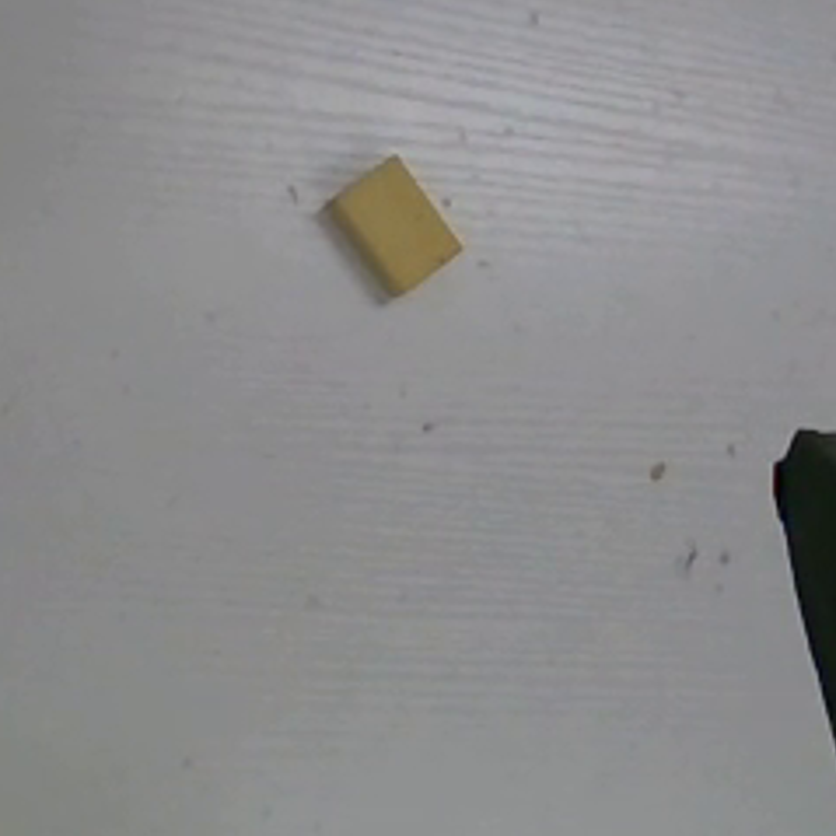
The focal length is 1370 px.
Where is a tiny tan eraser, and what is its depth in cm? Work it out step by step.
Position in the image: (393, 225)
Edges: (362, 181), (429, 275)
Apparent span = √((429 - 362)² + (275 - 181)²) = 115 px
Real span ≈ 3.1 cm
Distance from the camera = focal length × real span / apparent span = 1370 × 3.1 / 115 = 36.9 cm
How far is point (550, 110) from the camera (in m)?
0.395
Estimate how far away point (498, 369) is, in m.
0.383
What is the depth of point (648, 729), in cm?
38.6
